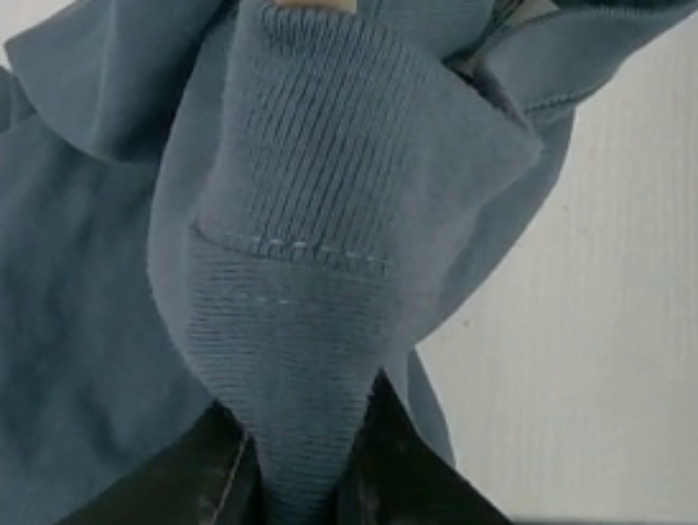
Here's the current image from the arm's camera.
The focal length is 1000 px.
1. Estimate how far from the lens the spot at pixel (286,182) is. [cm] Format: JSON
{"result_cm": 9.9}
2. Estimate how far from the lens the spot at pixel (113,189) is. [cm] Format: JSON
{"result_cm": 36.2}
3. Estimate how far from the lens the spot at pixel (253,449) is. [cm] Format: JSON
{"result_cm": 10.1}
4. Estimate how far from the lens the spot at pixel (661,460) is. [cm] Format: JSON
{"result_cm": 37.3}
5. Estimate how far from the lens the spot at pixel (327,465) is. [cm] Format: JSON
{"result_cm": 9.9}
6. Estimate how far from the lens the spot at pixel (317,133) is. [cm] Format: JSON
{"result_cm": 9.8}
